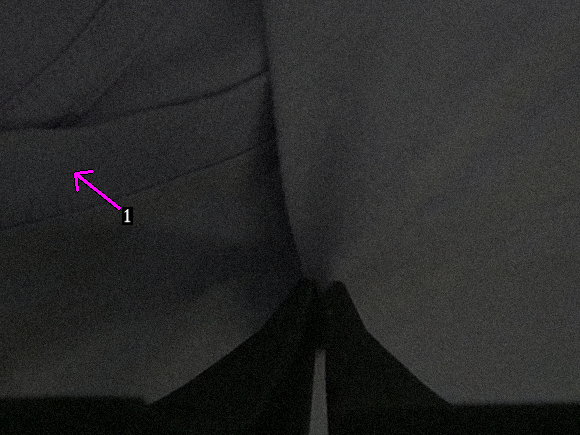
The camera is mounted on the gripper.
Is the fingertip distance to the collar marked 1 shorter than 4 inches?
Yes

